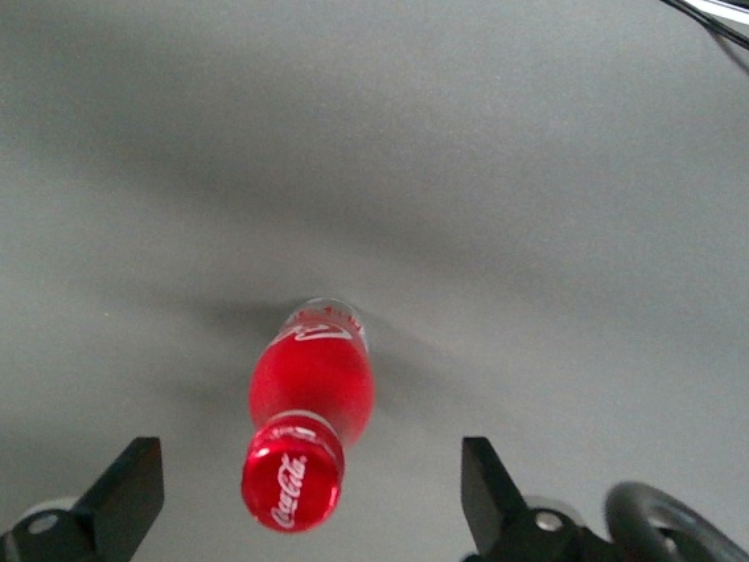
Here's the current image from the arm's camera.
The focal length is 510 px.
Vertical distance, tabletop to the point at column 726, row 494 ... 0.000m.
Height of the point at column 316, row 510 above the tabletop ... 0.184m.
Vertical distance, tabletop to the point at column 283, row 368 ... 0.130m.
